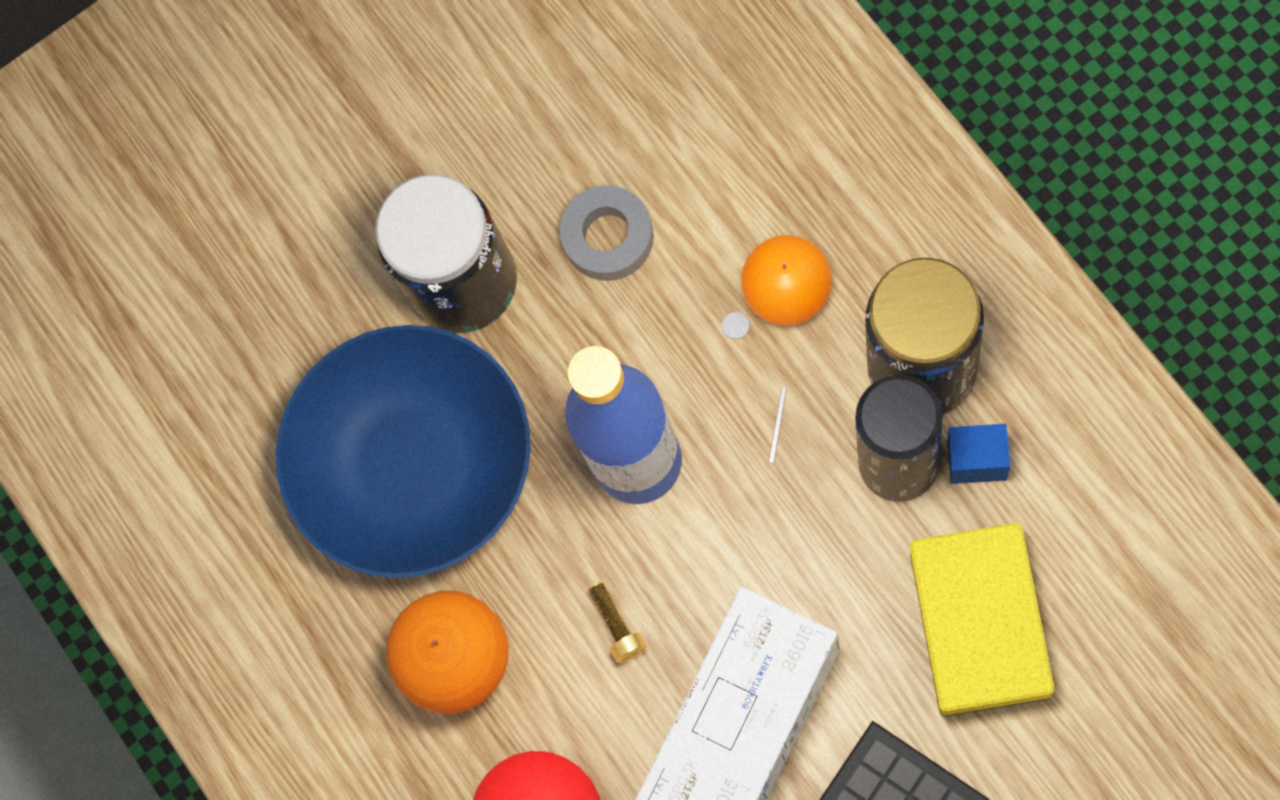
- the jar at (926, 328) camera distance: 1.41m
- real distance the bowl at (403, 451) to the jar at (926, 328): 0.38m
- camera-to-bowl at (403, 451) distance: 1.56m
- direct distance the bolt at (617, 626)–the bottle at (621, 427): 0.18m
